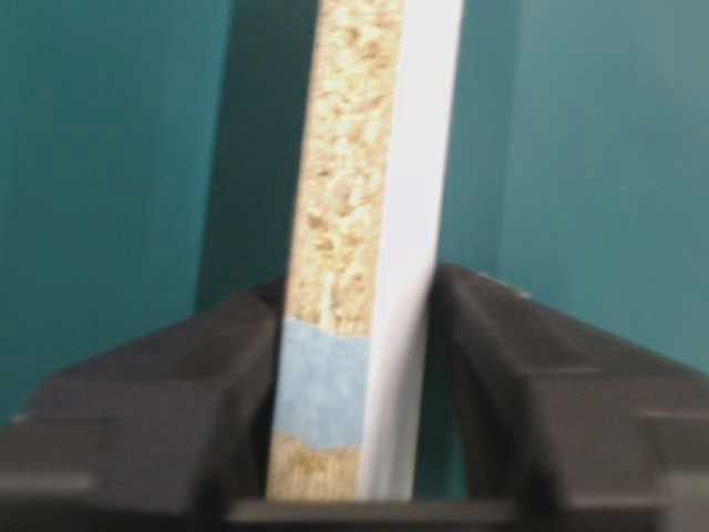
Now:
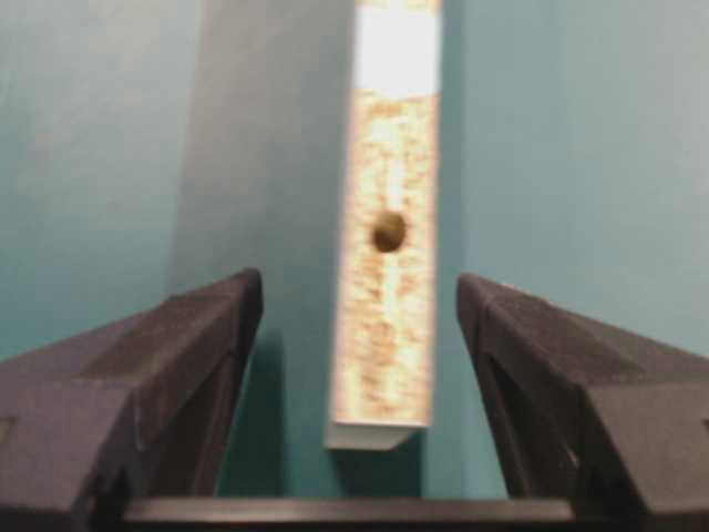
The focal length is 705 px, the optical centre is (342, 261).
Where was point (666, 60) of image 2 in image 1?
out of view
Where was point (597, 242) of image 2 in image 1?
out of view
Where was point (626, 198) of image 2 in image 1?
out of view
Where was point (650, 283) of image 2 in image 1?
out of view
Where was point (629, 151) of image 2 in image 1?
out of view
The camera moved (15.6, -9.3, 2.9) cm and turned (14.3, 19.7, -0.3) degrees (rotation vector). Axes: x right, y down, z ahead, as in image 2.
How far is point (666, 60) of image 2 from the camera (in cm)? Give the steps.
Same point in image 1: out of view, so can't triangulate
Estimated depth ≈ 21.9 cm
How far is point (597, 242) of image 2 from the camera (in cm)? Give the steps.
Same point in image 1: out of view, so can't triangulate
Estimated depth ≈ 20.0 cm
